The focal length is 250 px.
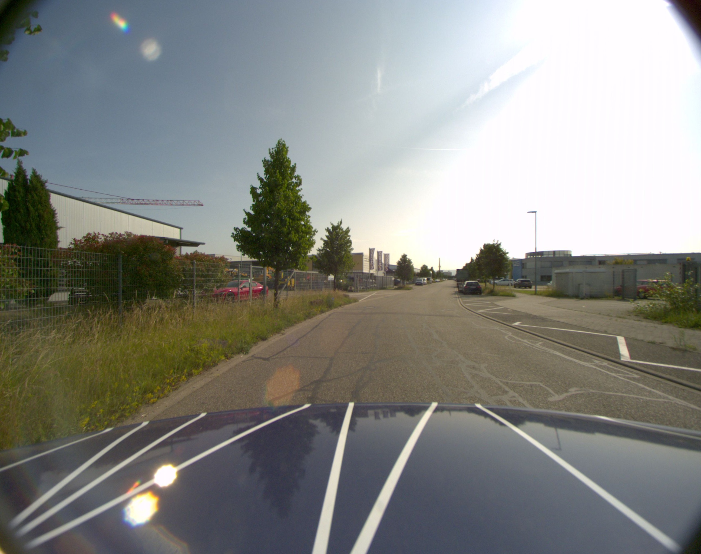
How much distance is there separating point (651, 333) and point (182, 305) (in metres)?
16.0

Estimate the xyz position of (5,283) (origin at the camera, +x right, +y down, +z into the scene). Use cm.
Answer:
(-681, 7, 483)

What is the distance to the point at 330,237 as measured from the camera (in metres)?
16.3

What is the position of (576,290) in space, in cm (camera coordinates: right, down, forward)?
(1818, 86, 1987)

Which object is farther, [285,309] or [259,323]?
[285,309]

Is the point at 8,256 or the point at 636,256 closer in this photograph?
the point at 8,256

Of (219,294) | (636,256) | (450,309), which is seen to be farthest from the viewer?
(636,256)

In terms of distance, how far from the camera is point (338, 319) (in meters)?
10.4

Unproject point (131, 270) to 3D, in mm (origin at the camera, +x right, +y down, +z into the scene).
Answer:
(-6192, -270, 6920)

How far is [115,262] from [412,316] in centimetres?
1031

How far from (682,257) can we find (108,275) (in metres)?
90.7

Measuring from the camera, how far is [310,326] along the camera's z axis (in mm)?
8897

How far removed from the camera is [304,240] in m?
8.80

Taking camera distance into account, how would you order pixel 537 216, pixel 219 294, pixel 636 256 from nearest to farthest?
1. pixel 219 294
2. pixel 537 216
3. pixel 636 256

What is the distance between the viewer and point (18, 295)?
493cm

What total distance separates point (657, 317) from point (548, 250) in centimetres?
6967

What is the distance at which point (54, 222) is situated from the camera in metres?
11.6

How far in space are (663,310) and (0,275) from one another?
19.6 m

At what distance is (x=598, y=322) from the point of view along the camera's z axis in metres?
9.23

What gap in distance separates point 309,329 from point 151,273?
5.03 metres

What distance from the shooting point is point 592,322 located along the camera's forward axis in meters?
9.37

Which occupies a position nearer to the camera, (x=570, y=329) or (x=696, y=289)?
(x=570, y=329)

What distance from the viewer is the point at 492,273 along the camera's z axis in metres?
25.5
